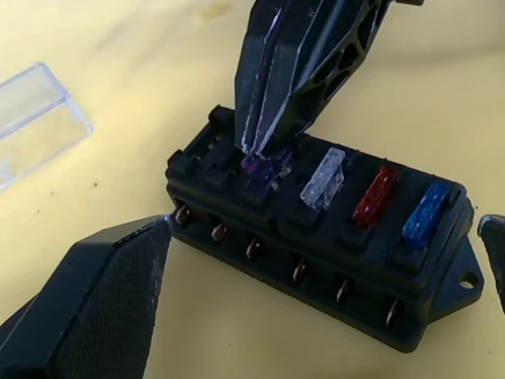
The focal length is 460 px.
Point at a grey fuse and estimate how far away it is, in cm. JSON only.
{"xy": [317, 195], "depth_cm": 12.8}
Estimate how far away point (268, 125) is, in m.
0.121
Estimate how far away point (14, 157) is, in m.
0.202
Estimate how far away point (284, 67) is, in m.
0.116
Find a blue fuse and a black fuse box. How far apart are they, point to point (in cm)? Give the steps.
Blue fuse: at (417, 232), depth ~ 11.7 cm
Black fuse box: at (383, 286), depth ~ 12.1 cm
Offset in the image plane ~ 1.7 cm
Depth offset = 12.1 - 11.7 = 0.4 cm
Distance = sqrt(offset in the image plane**2 + depth offset**2) = sqrt(1.7**2 + 0.4**2) = 1.7 cm
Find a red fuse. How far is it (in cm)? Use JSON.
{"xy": [377, 197], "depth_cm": 12.6}
